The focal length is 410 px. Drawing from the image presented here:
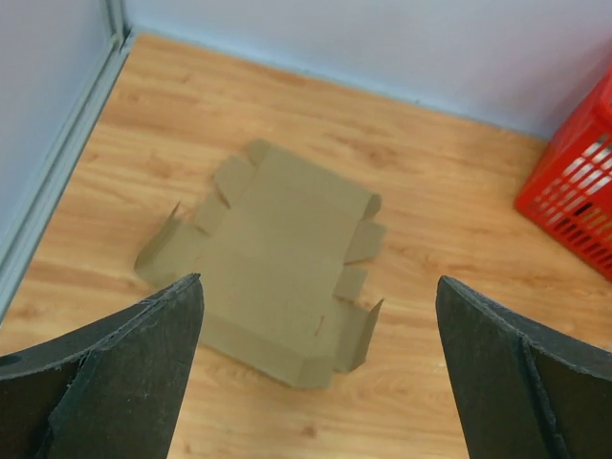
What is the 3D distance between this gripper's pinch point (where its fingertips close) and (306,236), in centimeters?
44.2

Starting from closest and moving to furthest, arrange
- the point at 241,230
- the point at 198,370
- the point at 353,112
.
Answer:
1. the point at 198,370
2. the point at 241,230
3. the point at 353,112

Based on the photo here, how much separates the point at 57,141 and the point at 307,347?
440mm

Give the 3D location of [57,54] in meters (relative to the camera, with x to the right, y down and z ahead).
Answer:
(-0.337, -0.238, 0.573)

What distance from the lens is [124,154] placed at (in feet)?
1.94

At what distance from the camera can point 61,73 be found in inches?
23.10

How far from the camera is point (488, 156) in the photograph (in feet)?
2.53

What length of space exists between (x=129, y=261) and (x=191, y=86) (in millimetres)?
321

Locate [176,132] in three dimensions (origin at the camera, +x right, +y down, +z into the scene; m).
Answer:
(-0.194, -0.146, 0.629)

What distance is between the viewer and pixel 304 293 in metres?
0.55

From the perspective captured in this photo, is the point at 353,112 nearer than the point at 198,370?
No

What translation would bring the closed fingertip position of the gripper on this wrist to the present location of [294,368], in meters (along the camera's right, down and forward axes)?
(-0.019, 0.148, 0.347)

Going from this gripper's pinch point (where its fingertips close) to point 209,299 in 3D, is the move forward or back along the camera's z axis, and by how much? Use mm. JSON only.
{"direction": "forward", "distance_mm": 366}

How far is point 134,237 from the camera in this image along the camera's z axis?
53.3 cm

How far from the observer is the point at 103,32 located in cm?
69.4

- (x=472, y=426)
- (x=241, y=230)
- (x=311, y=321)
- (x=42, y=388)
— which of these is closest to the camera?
(x=42, y=388)

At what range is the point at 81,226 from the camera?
52.4cm

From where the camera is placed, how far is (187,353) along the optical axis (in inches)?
5.21

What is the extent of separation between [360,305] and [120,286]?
304mm

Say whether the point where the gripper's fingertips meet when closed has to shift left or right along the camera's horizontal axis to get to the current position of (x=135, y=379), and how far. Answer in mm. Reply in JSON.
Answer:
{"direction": "left", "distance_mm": 44}

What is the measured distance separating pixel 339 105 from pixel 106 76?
384mm

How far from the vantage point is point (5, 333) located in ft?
1.47

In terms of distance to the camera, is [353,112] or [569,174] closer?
[569,174]

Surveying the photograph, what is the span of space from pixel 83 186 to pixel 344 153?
38.8 cm

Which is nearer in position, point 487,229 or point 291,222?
point 291,222

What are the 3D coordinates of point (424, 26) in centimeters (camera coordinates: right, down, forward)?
(20.1, -34.6, 69.5)

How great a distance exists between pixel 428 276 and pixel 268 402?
291 mm
